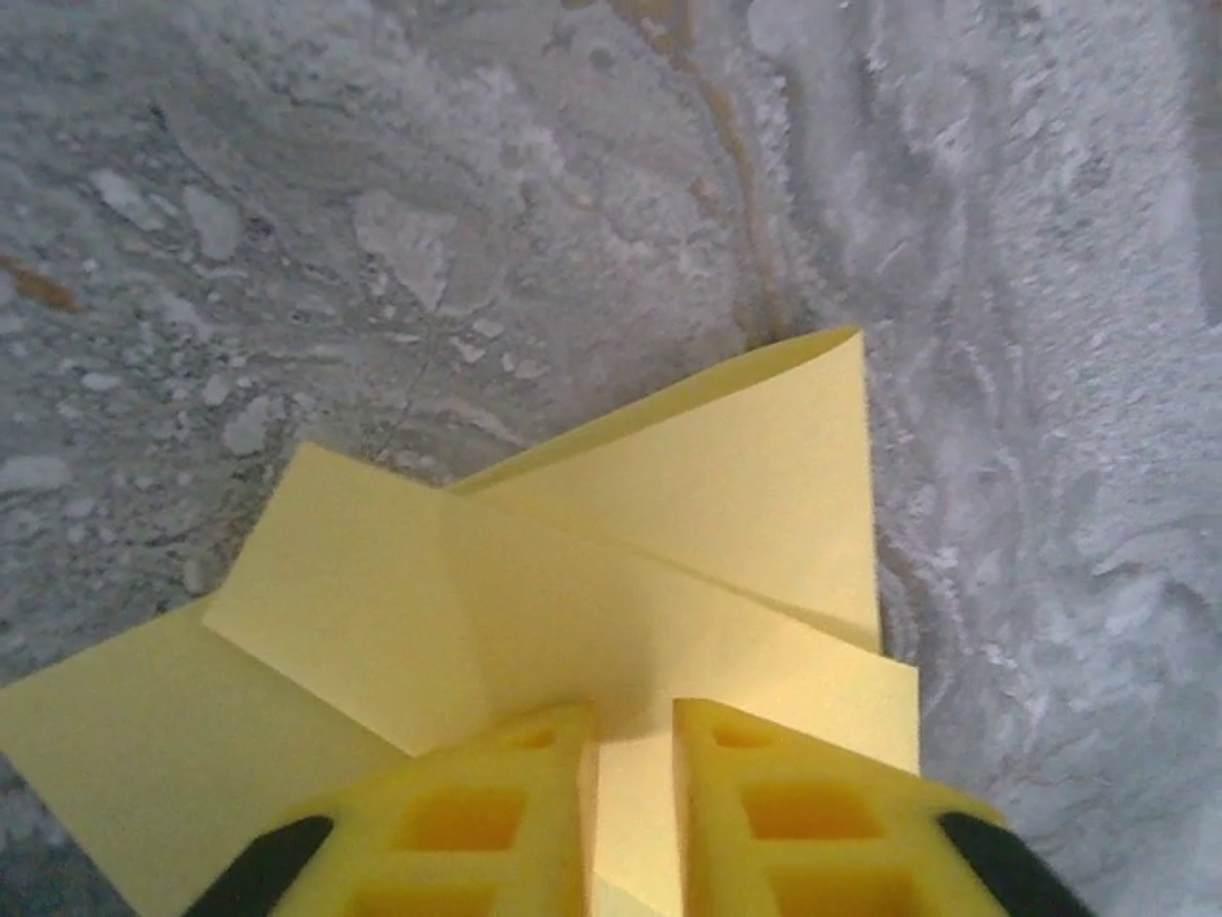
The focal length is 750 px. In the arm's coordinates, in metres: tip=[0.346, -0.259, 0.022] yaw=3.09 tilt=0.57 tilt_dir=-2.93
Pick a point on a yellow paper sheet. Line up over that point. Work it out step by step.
Yellow paper sheet: at (434, 612)
Where the gripper would land: (627, 738)
Offset right in the image ≈ -0.022 m
Offset up in the image ≈ 0.025 m
Image right, in the arm's axes = (cos(yaw), sin(yaw)) = (cos(3.09), sin(3.09)) = (-0.999, 0.052)
Image up, in the arm's axes = (-sin(yaw), cos(yaw)) = (-0.052, -0.999)
Move = offset right × image right + offset up × image up = -0.022 × (-0.999, 0.052) + 0.025 × (-0.052, -0.999) = (0.021, -0.026) m
New position = tip + move = (0.346, -0.259) + (0.021, -0.026) = (0.367, -0.285) m
Distance to move = √(0.021² + (-0.026)²) = 0.033 m
Lined up to begin with (within 0.02 m)? 0.033 ≥ 0.02, so no
